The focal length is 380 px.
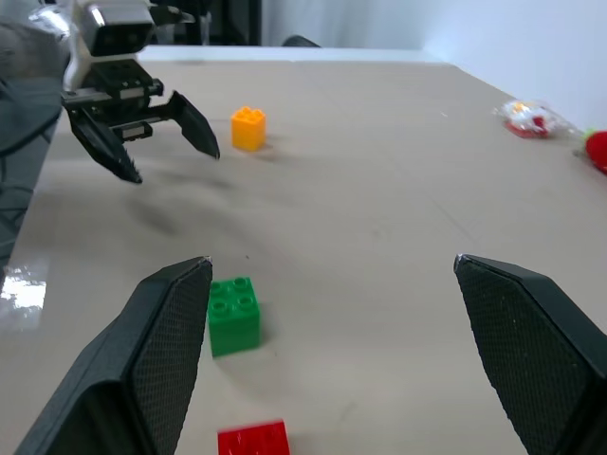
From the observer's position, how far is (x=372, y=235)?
34.0cm

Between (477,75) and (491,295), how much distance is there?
2.855ft

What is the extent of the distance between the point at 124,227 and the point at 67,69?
13.7 centimetres

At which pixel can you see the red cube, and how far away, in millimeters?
[253, 439], 162 millimeters

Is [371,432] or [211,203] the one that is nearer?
[371,432]

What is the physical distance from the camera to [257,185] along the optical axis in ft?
1.266

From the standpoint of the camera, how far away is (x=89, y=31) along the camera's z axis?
267 mm

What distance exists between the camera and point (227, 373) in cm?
22.3

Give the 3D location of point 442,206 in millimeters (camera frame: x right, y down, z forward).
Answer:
(151, -23, 393)

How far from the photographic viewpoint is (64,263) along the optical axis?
0.280 metres

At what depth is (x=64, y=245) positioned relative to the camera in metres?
0.294

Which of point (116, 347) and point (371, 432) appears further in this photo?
point (371, 432)

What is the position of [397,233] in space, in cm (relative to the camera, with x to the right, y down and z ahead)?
(9.1, 0.5, 34.6)

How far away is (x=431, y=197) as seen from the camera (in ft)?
1.327

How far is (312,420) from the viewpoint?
205 mm

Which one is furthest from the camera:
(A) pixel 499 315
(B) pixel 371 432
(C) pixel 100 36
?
(C) pixel 100 36

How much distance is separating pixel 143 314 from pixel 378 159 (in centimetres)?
42.5

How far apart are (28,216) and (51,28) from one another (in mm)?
159
